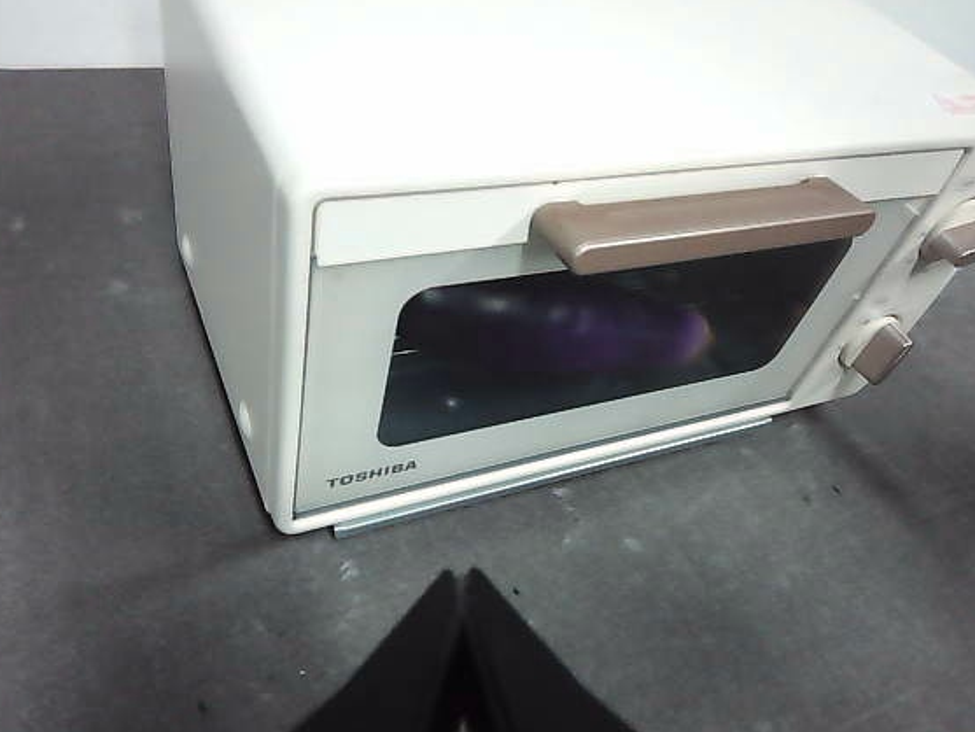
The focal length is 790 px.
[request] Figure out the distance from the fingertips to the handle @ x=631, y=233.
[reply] Close to 168 millimeters.
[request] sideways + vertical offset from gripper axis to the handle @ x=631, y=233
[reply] The gripper should go 53 millimeters right and 31 millimeters up.
